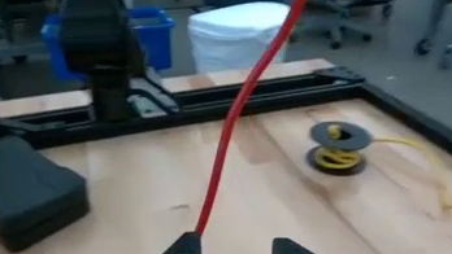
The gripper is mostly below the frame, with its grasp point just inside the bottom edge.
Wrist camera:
Lining my fingers up with the small black spool at pixel 355,139 takes a sideways move of 6.3in to the right.
To be level with the small black spool at pixel 355,139, the gripper must still advance 14.0in.
